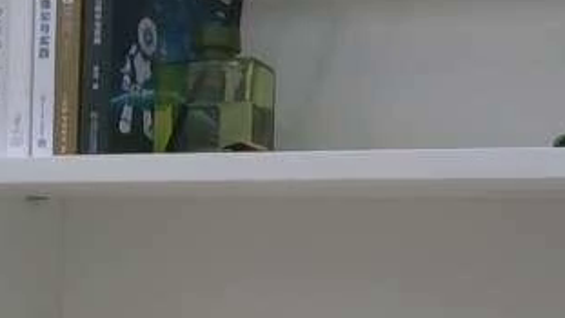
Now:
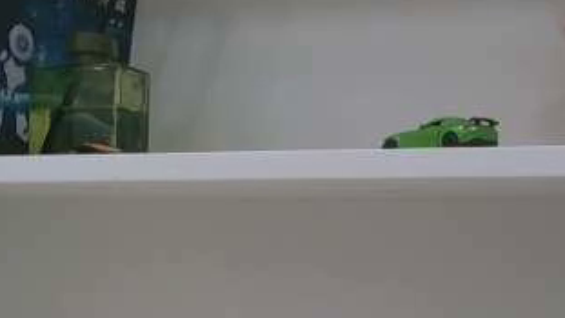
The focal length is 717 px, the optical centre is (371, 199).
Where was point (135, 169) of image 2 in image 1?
[307, 168]
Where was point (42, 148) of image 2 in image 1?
[167, 146]
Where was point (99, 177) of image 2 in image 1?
[266, 176]
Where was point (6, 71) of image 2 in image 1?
[135, 66]
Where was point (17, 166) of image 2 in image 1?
[176, 164]
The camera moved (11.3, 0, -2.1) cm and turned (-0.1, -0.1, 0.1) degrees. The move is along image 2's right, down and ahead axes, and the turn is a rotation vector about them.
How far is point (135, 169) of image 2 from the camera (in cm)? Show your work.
In image 1: (307, 168)
Lens distortion: small
Without the rotation = (307, 168) rotated by (0.1, 0.1, -0.1) degrees = (308, 167)
Shift in x = 308 - 135 = 173 px
Pixels from centre = 308 - 371 = -63 px
Depth = (focal length * move right - pixels from centre * move ahead) / shift = (717 * 11.3 - (-63) * (-2.1)) / 173 = (8102.1 - 132.3) / 173 = 7969.8 / 173 = 46.1 cm
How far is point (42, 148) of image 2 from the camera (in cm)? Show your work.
In image 1: (167, 146)
Lens distortion: small
Without the rotation = (167, 146) rotated by (0.1, 0.1, -0.1) degrees = (168, 145)
Shift in x = 168 - 42 = 126 px
Pixels from centre = 168 - 371 = -203 px
Depth = (focal length * move right - pixels from centre * move ahead) / shift = (717 * 11.3 - (-203) * (-2.1)) / 126 = (8102.1 - 426.3) / 126 = 7675.8 / 126 = 60.9 cm
